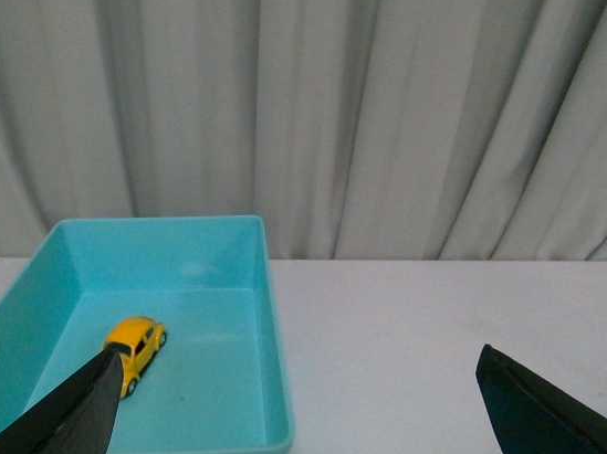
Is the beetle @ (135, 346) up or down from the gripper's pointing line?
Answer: It's down.
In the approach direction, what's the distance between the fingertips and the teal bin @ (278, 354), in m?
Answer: Approximately 0.153 m.
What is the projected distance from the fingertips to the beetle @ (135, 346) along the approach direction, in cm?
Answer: 22.8 cm forward.
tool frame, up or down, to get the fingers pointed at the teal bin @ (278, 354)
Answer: The gripper should go down.
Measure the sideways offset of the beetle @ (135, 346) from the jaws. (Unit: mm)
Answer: 114 mm to the left, more or less.
